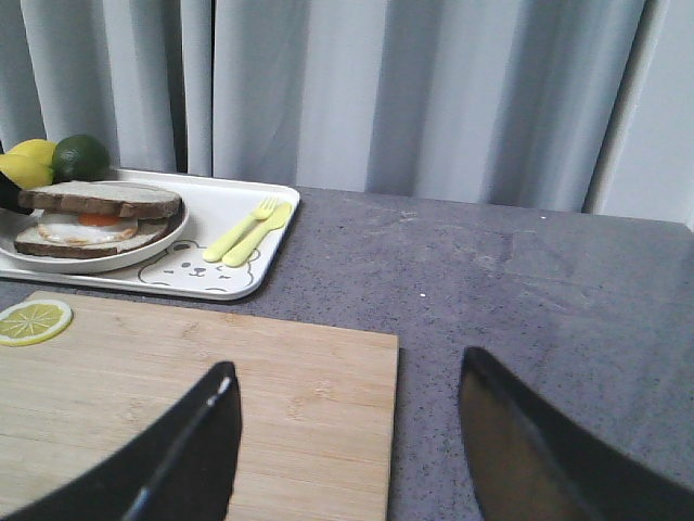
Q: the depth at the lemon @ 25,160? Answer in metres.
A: 0.64 m
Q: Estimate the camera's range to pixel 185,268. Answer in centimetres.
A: 55 cm
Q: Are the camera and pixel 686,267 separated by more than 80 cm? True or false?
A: false
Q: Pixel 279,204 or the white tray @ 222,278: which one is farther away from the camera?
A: pixel 279,204
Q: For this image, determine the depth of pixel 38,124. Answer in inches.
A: 32 in
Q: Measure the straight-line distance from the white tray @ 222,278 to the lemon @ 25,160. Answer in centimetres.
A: 31 cm
